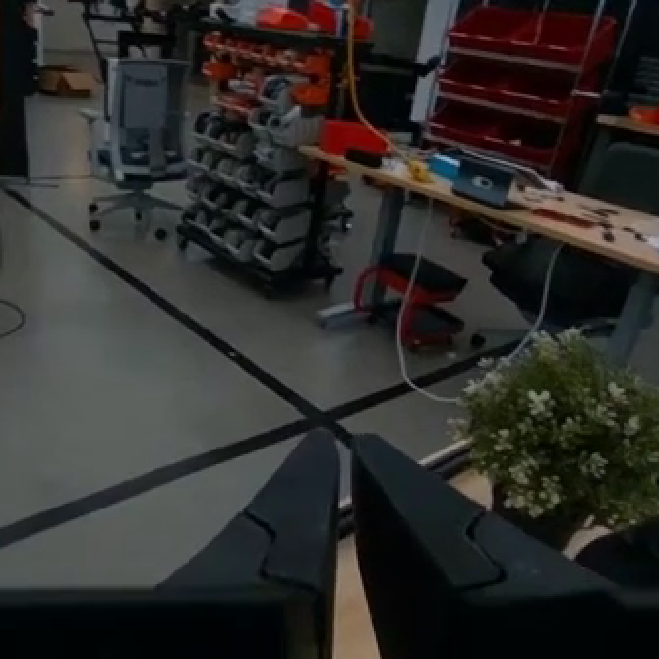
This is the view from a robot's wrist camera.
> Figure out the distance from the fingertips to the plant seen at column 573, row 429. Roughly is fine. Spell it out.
Forty-four centimetres
